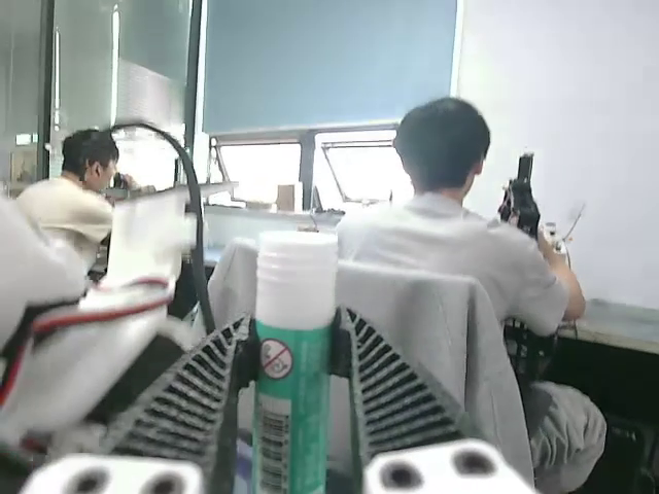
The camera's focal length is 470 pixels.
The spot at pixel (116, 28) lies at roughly 3.00 meters from the camera.
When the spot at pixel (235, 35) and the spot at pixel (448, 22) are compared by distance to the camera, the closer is the spot at pixel (448, 22).
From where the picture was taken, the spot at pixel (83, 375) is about 0.11 meters away.
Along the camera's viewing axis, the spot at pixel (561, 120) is 1.86 meters out.
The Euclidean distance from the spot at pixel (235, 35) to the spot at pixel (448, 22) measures 1.49 meters.
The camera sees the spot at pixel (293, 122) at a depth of 2.80 meters.
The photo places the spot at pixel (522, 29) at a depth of 1.96 meters.
